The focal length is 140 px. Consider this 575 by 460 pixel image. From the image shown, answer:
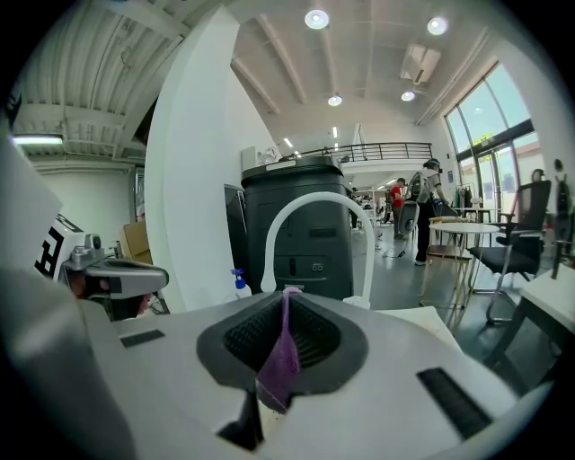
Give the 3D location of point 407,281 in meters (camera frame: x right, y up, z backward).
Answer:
(1.391, -0.639, -1.227)

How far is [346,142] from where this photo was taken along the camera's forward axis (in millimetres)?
4951

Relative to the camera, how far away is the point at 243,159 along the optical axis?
76.06 inches

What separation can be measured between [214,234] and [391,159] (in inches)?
249.33

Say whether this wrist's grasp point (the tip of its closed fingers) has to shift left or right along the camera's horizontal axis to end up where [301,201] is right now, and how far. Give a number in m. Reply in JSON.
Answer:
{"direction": "right", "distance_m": 0.028}

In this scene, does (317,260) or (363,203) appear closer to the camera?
(317,260)

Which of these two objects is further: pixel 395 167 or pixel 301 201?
pixel 395 167

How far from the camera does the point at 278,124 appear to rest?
5.072m

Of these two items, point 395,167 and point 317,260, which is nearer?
point 317,260

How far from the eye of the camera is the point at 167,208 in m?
0.292

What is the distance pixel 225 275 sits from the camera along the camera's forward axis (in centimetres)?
48.3

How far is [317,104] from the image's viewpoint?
13.525 feet

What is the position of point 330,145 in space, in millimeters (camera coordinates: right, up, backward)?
(1792, 3588, -5247)

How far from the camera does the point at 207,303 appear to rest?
38.6cm

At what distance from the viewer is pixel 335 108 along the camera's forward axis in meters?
4.052

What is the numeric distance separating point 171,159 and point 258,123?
296.5 centimetres

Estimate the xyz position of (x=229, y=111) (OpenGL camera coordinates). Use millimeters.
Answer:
(-934, 1815, -1642)

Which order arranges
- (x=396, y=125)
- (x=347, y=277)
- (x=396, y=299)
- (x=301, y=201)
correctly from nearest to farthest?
(x=301, y=201)
(x=347, y=277)
(x=396, y=299)
(x=396, y=125)

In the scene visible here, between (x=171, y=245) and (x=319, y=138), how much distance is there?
6412 mm

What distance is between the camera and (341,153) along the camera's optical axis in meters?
5.106

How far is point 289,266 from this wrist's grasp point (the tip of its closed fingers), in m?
0.533

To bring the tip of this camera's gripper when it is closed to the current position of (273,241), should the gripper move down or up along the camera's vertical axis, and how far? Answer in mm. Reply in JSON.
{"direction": "up", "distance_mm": 29}

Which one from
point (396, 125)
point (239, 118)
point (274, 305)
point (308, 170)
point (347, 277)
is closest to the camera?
point (274, 305)

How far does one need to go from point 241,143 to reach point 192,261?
2231 millimetres

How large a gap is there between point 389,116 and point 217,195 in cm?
662.6

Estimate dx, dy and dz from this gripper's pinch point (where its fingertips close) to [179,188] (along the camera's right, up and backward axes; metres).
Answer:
(-0.312, 0.167, -0.216)

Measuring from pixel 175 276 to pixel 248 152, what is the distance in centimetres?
208.5
